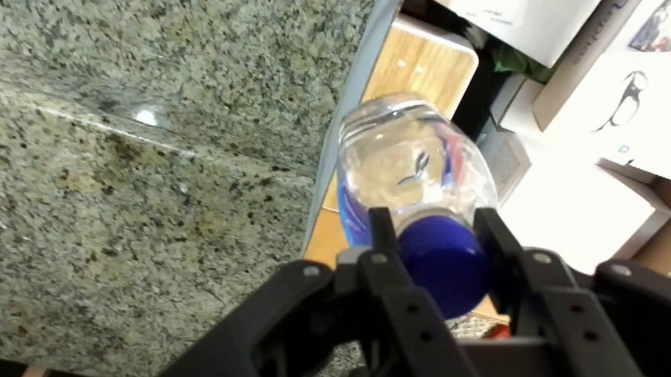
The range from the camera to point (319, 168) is 569 millimeters.
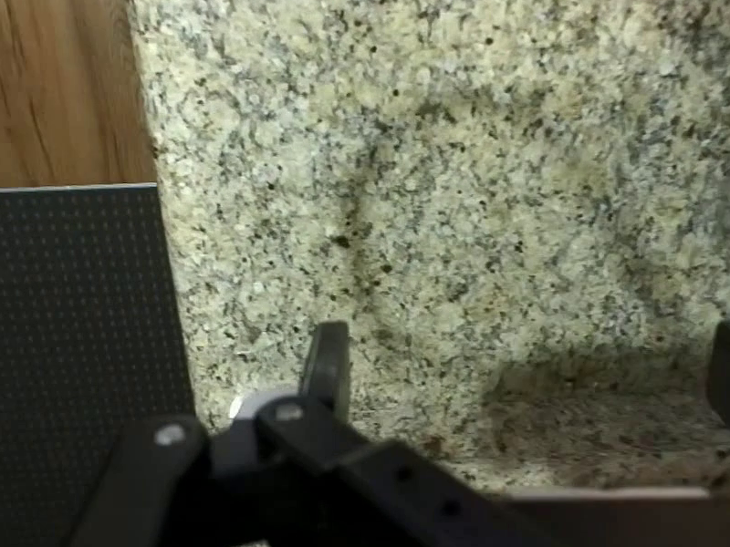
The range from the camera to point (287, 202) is 507 millimeters.
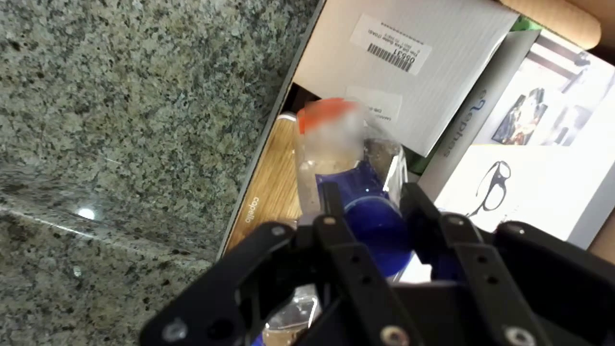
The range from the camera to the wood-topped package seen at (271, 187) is 348 millimeters.
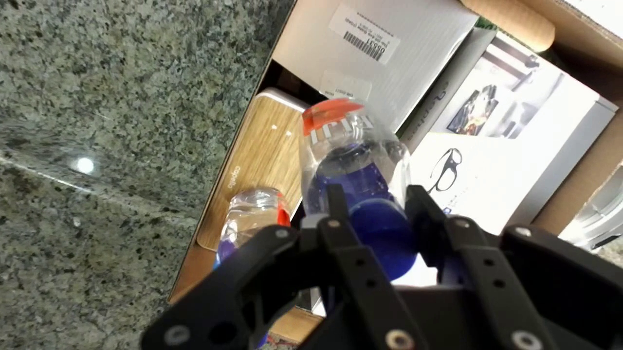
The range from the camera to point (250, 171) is 397 millimeters.
